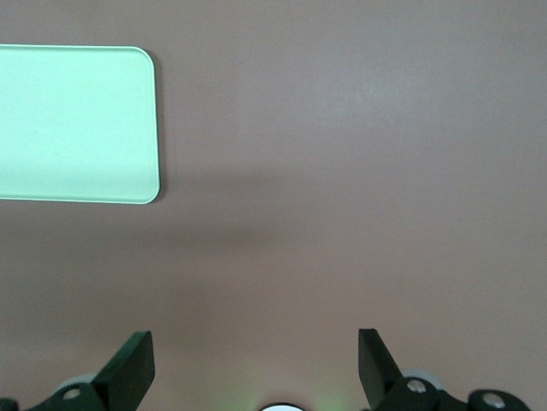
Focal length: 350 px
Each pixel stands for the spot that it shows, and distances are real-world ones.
Query: Any idea how far the spot at [181, 41] is from the spot at [323, 195]? Round it. Write numbers in words.
Result: thirty-five centimetres
Query: please estimate depth for the spot at [504, 108]
Round it. Write numbers in words.
Result: fifty-six centimetres
Query: What is the depth value of the spot at [81, 162]? Round it. Write numbers in words.
Result: sixty-three centimetres
